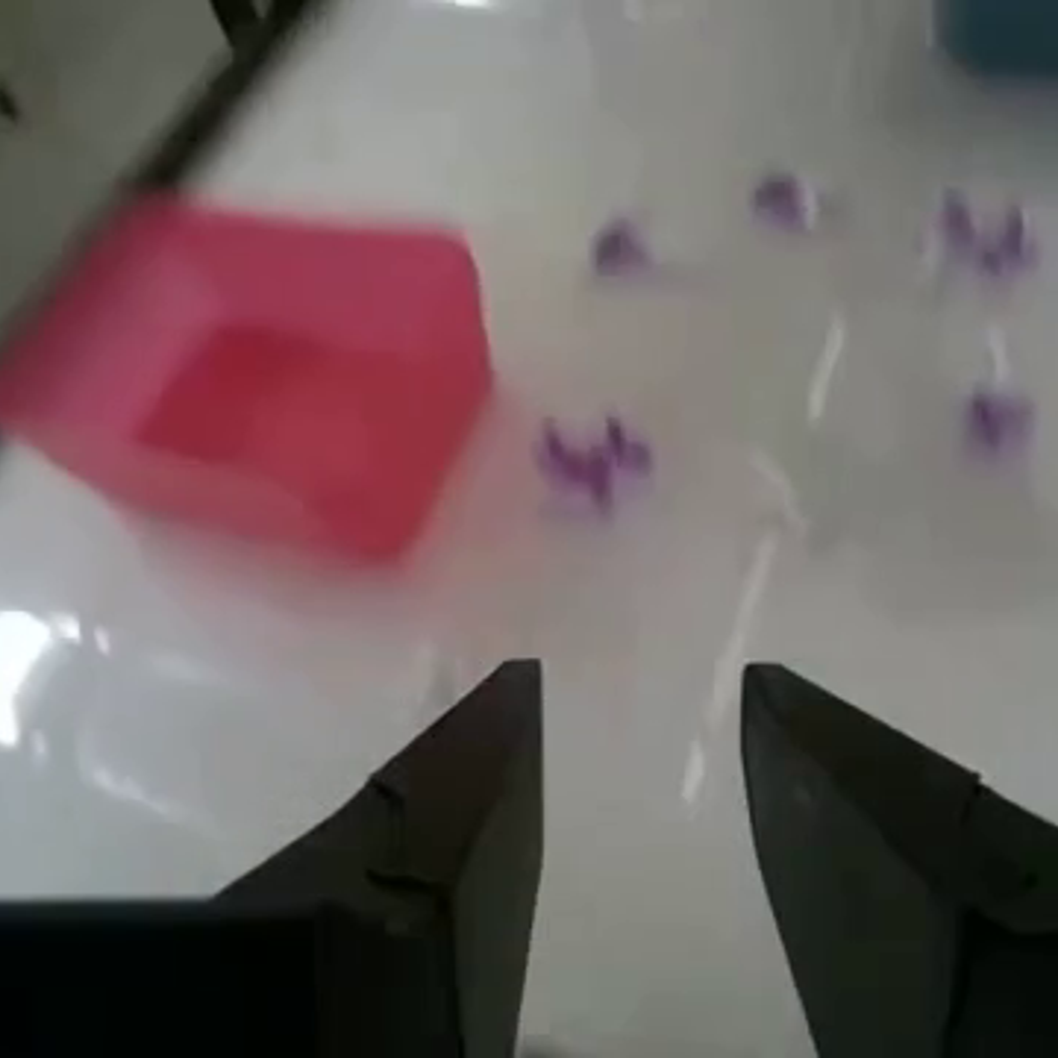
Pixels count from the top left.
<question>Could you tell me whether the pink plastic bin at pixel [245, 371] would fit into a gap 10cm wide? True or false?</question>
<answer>False.</answer>
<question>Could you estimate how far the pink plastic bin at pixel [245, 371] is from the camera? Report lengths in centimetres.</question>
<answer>Estimated at 44.9cm.</answer>
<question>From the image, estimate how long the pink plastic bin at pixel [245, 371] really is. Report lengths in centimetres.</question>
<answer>Around 19.4cm, longest side.</answer>
